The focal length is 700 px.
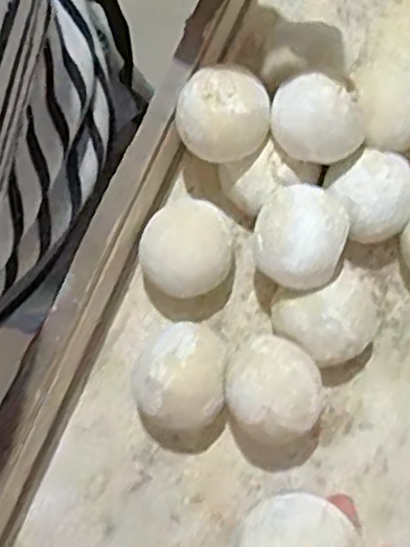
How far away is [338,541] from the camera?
12.45 inches

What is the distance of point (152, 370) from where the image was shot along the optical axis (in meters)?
0.387

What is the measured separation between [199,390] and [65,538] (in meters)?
0.122

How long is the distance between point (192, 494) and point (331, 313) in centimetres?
13.3

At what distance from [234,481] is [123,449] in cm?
6.6

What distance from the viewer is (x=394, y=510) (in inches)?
16.81

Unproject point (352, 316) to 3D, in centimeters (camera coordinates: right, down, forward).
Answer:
(8.2, 2.2, 39.6)

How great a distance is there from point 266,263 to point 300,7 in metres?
0.173

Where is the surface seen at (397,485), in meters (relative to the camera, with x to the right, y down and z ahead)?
(0.110, 0.116, 0.427)

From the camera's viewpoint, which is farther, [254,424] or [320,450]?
[320,450]

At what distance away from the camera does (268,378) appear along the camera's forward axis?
1.237 feet

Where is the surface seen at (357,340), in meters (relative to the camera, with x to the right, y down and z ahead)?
(0.083, 0.034, 0.395)

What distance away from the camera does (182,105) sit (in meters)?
0.369

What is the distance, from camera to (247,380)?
15.07 inches

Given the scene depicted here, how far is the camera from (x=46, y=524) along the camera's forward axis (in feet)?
1.428

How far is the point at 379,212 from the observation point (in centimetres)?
38.5

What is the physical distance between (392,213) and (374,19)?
0.462 ft

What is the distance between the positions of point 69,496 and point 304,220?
0.212 m

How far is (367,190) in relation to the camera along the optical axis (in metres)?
0.386
